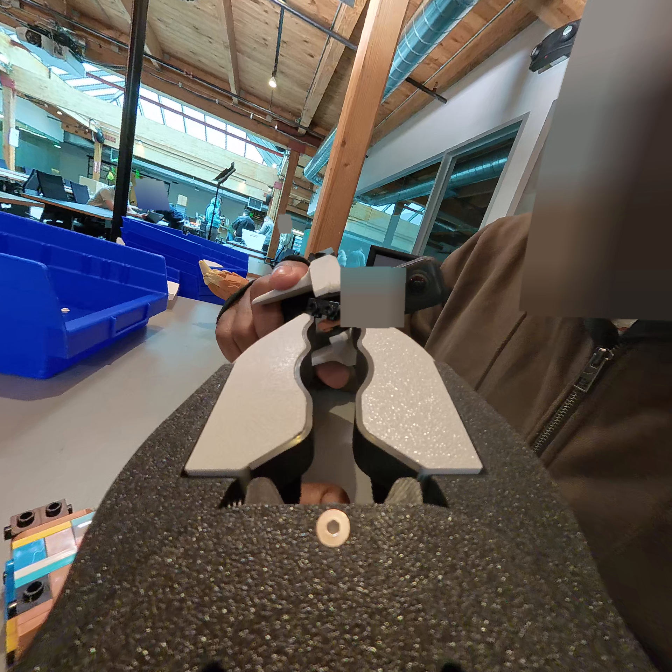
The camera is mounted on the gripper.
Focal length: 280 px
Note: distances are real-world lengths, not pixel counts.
distance the spot at (447, 68) and the spot at (567, 386)
Round it.
Answer: ~430 cm
Which of the grey table at (109, 418) and the partly built lego model at (36, 564) is the camera farther from?
Answer: the grey table
distance from camera to the spot at (567, 386)? Round it.
Answer: ~21 cm
What is the depth value of the spot at (53, 115)? Round it.
Answer: ~489 cm
Which is more close to camera, the spot at (447, 68) or the spot at (162, 336)?
Answer: the spot at (162, 336)
Estimate how far from the lens the spot at (55, 83) is. Round it.
Answer: ~466 cm
Measure the straight-line distance from the spot at (53, 115) to the grey table at (109, 418). Round it.
Answer: ~770 cm
Where along the depth axis is the spot at (4, 434), counting from the camera? Round it.
Answer: ~19 cm
